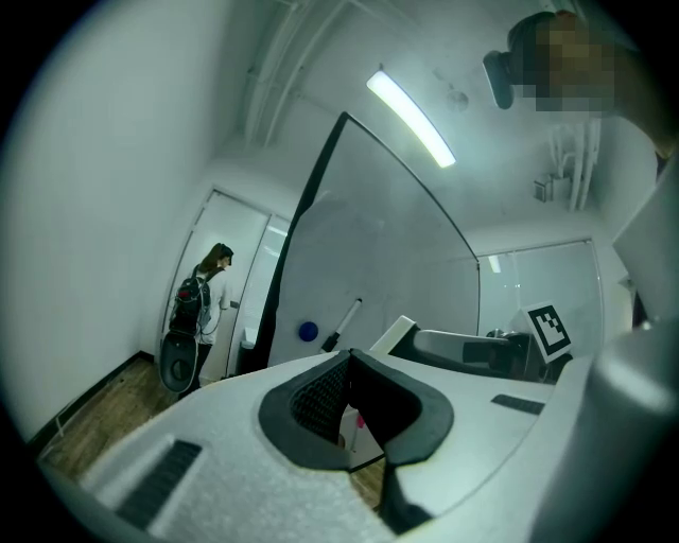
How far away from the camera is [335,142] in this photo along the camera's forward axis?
30.4 centimetres

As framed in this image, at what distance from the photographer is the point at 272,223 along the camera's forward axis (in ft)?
7.348

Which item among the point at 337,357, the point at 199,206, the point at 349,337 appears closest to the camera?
the point at 337,357

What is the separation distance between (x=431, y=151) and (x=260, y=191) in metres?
2.320

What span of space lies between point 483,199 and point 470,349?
10.817 ft

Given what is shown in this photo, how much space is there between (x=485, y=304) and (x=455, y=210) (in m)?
1.657

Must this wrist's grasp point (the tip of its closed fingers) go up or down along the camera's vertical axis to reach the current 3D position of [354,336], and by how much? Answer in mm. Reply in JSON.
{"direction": "down", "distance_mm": 62}

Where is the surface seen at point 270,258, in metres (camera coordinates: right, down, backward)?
(-1.077, -0.203, -2.218)

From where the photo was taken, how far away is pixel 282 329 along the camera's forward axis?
208 millimetres

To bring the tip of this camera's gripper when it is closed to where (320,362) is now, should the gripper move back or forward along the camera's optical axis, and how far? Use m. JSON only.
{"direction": "back", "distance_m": 0.019}

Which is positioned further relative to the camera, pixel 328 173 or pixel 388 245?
pixel 388 245

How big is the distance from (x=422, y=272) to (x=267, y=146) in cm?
314.4

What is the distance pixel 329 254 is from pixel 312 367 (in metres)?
0.196

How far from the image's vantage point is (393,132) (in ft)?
6.039

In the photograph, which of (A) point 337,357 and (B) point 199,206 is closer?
(A) point 337,357

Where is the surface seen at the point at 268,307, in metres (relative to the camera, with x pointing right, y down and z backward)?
(-0.100, 0.047, -0.201)

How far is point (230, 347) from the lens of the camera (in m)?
1.781

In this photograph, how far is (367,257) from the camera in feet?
1.002

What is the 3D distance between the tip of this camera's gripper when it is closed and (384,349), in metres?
0.070

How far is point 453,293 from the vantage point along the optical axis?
598 millimetres

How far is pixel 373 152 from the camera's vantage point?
0.380 metres

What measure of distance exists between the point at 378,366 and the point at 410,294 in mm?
340

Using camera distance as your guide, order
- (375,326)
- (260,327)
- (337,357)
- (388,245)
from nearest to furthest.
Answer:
1. (337,357)
2. (260,327)
3. (375,326)
4. (388,245)

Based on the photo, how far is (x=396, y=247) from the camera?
1.230 ft

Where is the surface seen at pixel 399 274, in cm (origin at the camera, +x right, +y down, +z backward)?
(13.1, 0.5, -36.8)

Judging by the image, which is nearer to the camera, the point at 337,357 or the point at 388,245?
the point at 337,357

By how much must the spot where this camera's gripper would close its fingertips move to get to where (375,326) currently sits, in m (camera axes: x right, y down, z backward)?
(0.053, 0.053, -0.193)
